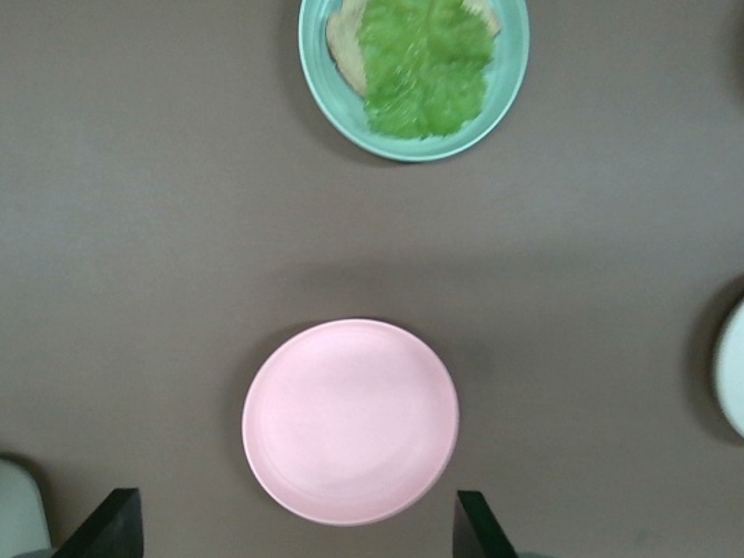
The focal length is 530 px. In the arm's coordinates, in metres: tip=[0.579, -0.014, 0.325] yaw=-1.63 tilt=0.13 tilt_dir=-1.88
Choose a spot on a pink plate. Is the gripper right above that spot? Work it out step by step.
Pink plate: at (351, 412)
Spot straight below the gripper: (276, 354)
Offset right in the image ≈ 0.069 m
Offset up in the image ≈ -0.065 m
Image right, in the arm's axes = (cos(yaw), sin(yaw)) = (cos(-1.63), sin(-1.63)) = (-0.059, -0.998)
Image up, in the arm's axes = (-sin(yaw), cos(yaw)) = (0.998, -0.059)
Move = offset right × image right + offset up × image up = 0.069 × (-0.059, -0.998) + (-0.065) × (0.998, -0.059) = (-0.069, -0.065) m
New position = tip + move = (0.579, -0.014) + (-0.069, -0.065) = (0.510, -0.079) m
Length of the move = √((-0.069)² + (-0.065)²) = 0.095 m
Lined up (within 0.02 m)? 0.095 ≥ 0.02, so no
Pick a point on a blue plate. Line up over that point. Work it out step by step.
Blue plate: at (333, 94)
Spot straight below the gripper: (276, 354)
Offset right in the image ≈ 0.056 m
Offset up in the image ≈ 0.221 m
Image right, in the arm's axes = (cos(yaw), sin(yaw)) = (cos(-1.63), sin(-1.63)) = (-0.059, -0.998)
Image up, in the arm's axes = (-sin(yaw), cos(yaw)) = (0.998, -0.059)
Move = offset right × image right + offset up × image up = 0.056 × (-0.059, -0.998) + 0.221 × (0.998, -0.059) = (0.217, -0.069) m
New position = tip + move = (0.579, -0.014) + (0.217, -0.069) = (0.796, -0.083) m
Length of the move = √(0.217² + (-0.069)²) = 0.228 m
Lined up before moving (within 0.02 m)? 0.228 ≥ 0.02, so no
